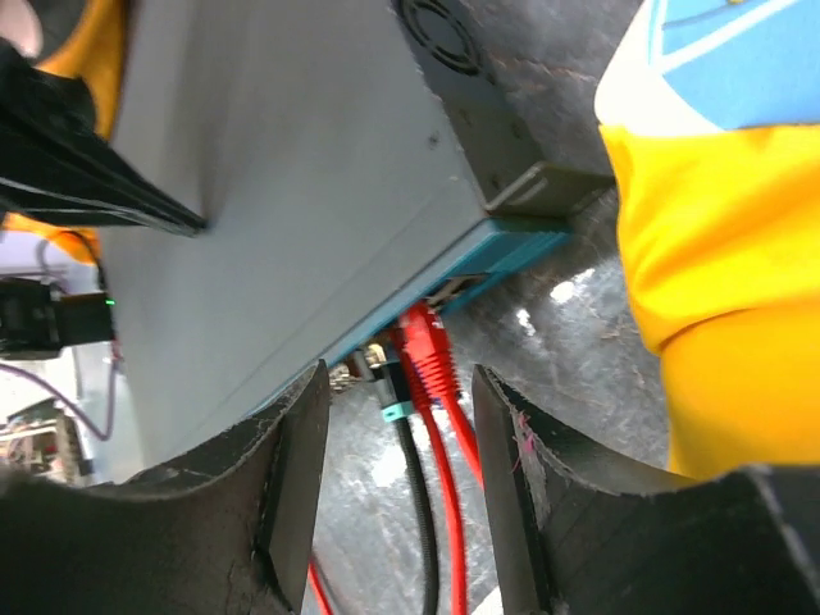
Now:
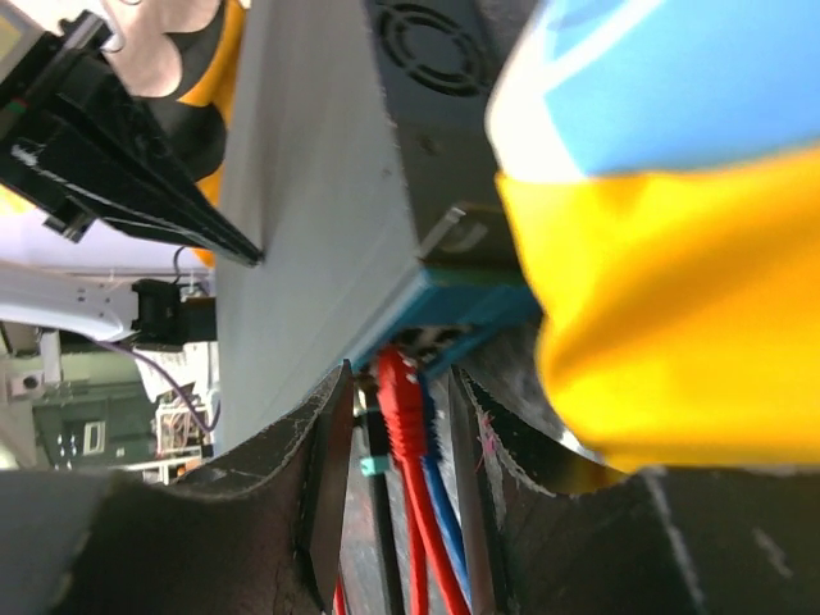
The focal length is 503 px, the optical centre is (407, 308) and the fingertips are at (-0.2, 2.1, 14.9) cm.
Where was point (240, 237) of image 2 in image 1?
[183, 210]
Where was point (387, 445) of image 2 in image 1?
[411, 392]
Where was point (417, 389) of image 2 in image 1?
[444, 334]
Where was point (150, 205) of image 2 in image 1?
[81, 188]
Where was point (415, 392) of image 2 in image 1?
[443, 337]
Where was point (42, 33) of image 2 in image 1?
out of view
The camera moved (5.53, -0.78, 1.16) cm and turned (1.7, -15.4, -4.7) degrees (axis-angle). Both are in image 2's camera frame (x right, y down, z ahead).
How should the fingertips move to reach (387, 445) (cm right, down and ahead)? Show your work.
In image 1: (411, 392)
Lens distortion: small
With the camera's turn undone = (411, 392) rotated by (-1.7, 15.4, 4.7) degrees = (542, 417)
Parallax in x = 542 − 387 = 155 px
Pixels from centre = 542 − 407 = 135 px
Depth = (focal length × move right − pixels from centre × move ahead) ÷ parallax = (503 × 5.53 − 135 × 1.16) ÷ 155 = (2781.59 − 156.6) ÷ 155 = 2624.99 ÷ 155 = 16.9 cm
Right of the camera = (x − centre x) × depth ÷ focal length = (387 − 407) × 16.9 ÷ 503 = -0.7 cm
Down from the camera = (y − centre y) × depth ÷ focal length = (445 − 308) × 16.9 ÷ 503 = 4.6 cm
Offset = (right, down, depth) − fingertips = (-0.7, 4.6, 16.9) − (-0.2, 2.1, 14.9) = (-0.5, 2.5, 2.0) cm
Between the fingers? no
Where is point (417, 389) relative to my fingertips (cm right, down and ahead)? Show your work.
In image 1: (444, 334)
Lens distortion: small
With the camera's turn undone = (444, 334) rotated by (-1.7, 15.4, 4.7) degrees = (583, 360)
Parallax in x = 583 − 417 = 166 px
Pixels from centre = 583 − 407 = 176 px
Depth = (focal length × move right − pixels from centre × move ahead) ÷ parallax = (503 × 5.53 − 176 × 1.16) ÷ 166 = (2781.59 − 204.16) ÷ 166 = 2577.43 ÷ 166 = 15.5 cm
Right of the camera = (x − centre x) × depth ÷ focal length = (417 − 407) × 15.5 ÷ 503 = 0.3 cm
Down from the camera = (y − centre y) × depth ÷ focal length = (389 − 308) × 15.5 ÷ 503 = 2.5 cm
Offset = (right, down, depth) − fingertips = (0.3, 2.5, 15.5) − (-0.2, 2.1, 14.9) = (0.5, 0.4, 0.6) cm
Between the fingers? yes
